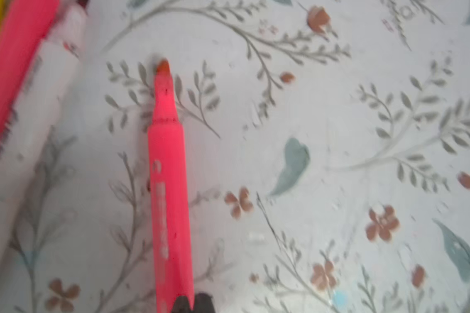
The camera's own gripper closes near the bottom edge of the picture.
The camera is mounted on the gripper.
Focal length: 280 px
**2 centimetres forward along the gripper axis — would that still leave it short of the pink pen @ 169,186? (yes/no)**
Yes

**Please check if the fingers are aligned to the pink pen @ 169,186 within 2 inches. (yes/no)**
Yes

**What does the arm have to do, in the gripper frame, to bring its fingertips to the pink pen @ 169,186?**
Left: 0.9 centimetres, up: 2.7 centimetres, forward: 3.1 centimetres

